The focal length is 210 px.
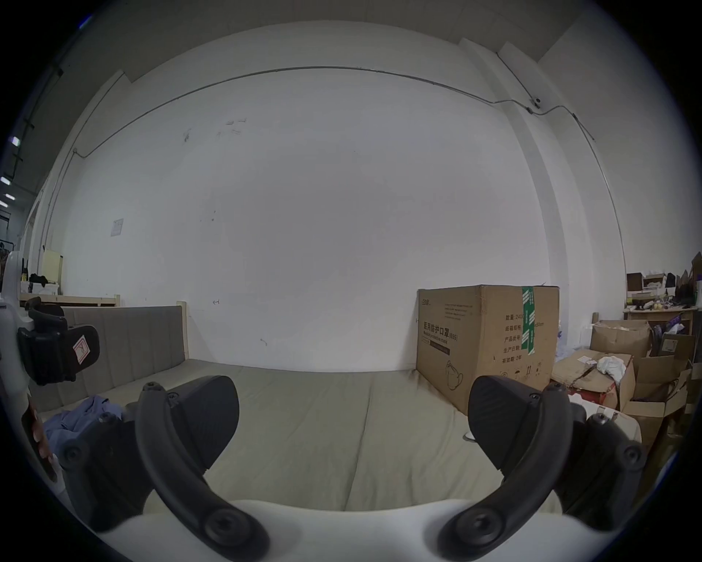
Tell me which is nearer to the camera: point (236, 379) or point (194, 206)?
point (236, 379)

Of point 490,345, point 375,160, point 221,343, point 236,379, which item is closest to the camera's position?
point 490,345

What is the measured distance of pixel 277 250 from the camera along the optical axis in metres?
1.19

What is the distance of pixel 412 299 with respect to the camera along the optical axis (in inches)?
48.22

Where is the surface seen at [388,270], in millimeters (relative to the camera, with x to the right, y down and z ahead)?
(228, -66, 1226)

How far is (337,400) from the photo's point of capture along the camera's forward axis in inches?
30.91

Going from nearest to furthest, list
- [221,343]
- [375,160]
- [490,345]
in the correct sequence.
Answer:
[490,345] → [221,343] → [375,160]

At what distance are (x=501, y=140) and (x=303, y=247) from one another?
7.028 feet

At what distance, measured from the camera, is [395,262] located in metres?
1.23

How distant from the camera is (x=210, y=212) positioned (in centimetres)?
116.4

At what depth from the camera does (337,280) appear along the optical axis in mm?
1200

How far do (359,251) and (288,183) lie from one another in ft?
2.13

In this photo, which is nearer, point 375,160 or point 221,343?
point 221,343

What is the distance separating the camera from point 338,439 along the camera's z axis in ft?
1.68

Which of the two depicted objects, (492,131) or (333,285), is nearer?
(333,285)

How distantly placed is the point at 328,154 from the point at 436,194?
0.80 metres

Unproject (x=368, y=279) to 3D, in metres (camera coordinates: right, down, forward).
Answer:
(0.106, -0.009, 1.214)

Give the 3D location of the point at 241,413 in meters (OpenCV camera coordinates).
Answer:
(-0.399, 0.483, 0.589)

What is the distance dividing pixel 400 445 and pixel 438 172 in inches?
62.95

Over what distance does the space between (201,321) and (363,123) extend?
1827mm

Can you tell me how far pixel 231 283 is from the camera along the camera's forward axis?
1.15 m

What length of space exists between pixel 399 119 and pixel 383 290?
1.38 meters

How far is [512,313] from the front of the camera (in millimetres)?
618
